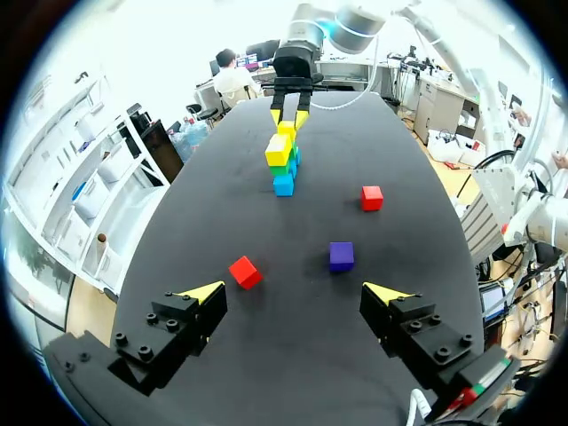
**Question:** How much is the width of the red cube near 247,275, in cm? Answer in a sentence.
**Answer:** The physical width of the red cube near 247,275 comes out to 4.0 cm.

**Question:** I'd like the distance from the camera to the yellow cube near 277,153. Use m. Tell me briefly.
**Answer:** The depth of the yellow cube near 277,153 is 0.289 m.

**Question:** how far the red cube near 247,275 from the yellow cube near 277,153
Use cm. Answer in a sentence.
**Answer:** The segment joining the red cube near 247,275 and the yellow cube near 277,153 has a length of 19.2 cm.

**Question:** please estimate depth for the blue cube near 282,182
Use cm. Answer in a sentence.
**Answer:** The distance from the camera to the blue cube near 282,182 is 32.5 cm.

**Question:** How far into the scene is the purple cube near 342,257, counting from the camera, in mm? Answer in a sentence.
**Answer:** The z-distance from the camera to the purple cube near 342,257 is 229 mm.

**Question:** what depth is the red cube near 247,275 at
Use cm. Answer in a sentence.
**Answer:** From the viewpoint of this photo, the red cube near 247,275 is 23.2 cm away.

